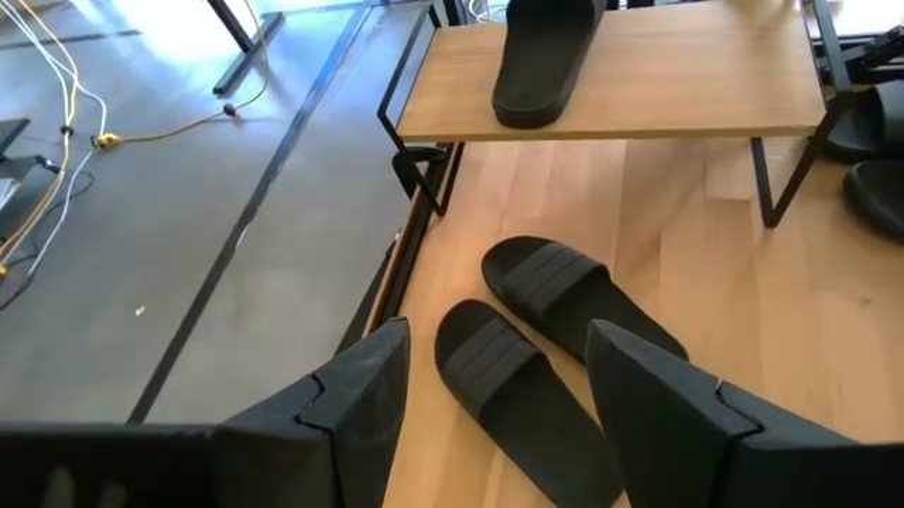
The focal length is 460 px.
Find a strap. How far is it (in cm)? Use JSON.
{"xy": [495, 353], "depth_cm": 44.2}
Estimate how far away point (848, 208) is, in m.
0.487
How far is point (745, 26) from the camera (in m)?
0.459
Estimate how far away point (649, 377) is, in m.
0.075
